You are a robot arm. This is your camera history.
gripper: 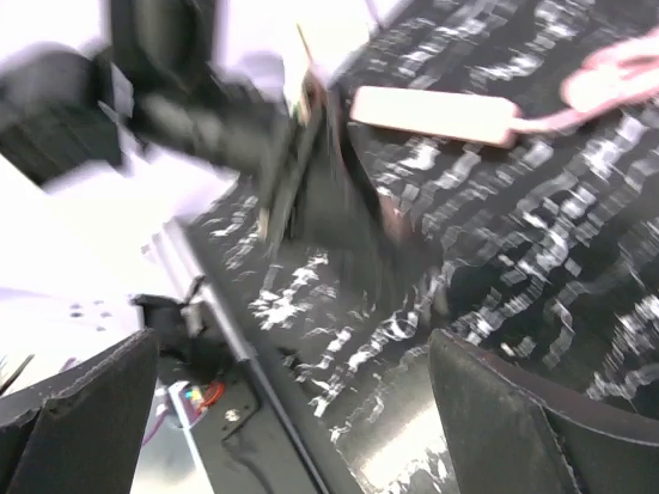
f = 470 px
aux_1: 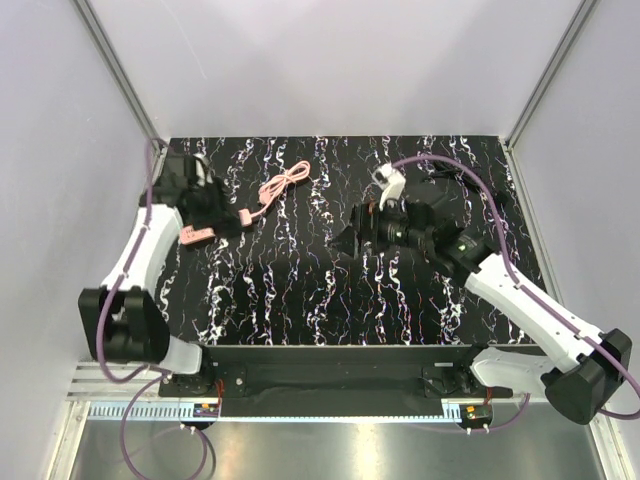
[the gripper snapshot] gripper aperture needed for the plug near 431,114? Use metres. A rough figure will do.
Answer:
Approx. 0.05 meters
